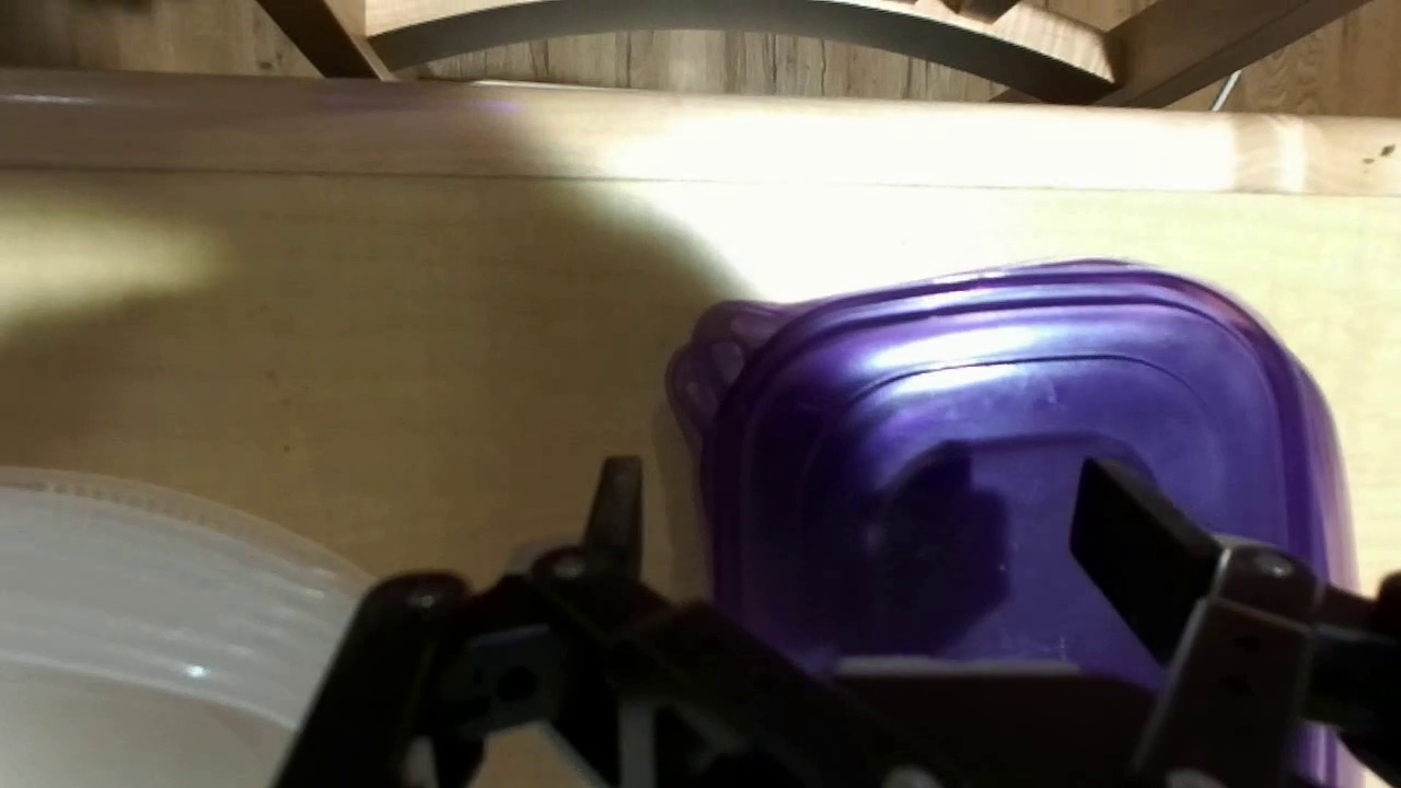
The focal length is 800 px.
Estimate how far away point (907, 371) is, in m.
0.20
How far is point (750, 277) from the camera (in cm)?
22.8
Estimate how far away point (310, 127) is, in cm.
20.5
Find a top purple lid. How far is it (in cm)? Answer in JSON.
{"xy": [1040, 514], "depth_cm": 21.5}
